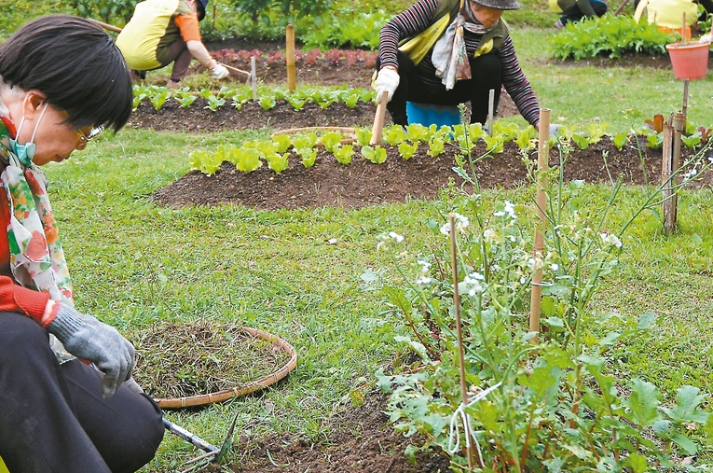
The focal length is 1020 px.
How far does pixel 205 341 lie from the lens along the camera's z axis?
10.7 ft

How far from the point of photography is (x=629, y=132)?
18.5 feet

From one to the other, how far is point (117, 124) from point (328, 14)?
8.75 metres

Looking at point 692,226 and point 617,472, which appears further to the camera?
point 692,226

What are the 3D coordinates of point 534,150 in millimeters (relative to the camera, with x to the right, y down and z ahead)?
(905, -438, 5208)

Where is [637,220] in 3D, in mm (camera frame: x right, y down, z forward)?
(1245, -73, 4579)

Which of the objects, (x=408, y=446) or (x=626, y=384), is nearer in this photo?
(x=408, y=446)

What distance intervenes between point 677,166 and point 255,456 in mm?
2280

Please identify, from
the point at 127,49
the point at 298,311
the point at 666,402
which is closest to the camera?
the point at 666,402

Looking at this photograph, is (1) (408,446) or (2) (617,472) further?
(1) (408,446)

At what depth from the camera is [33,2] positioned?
11.6 metres

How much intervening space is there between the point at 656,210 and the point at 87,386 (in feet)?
10.1

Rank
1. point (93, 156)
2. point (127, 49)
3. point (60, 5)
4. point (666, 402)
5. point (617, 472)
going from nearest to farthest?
point (617, 472)
point (666, 402)
point (93, 156)
point (127, 49)
point (60, 5)

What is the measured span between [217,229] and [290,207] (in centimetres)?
46

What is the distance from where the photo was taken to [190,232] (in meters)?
4.60

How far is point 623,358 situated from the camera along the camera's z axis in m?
3.29

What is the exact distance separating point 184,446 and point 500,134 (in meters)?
2.96

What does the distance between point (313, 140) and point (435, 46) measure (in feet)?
2.72

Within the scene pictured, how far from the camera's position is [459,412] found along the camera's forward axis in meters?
2.06

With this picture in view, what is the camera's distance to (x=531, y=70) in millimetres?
9402

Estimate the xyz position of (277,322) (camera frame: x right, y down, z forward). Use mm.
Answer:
(-278, 299, 3575)

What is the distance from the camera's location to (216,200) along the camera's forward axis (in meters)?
5.05

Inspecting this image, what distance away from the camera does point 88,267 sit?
4082 millimetres
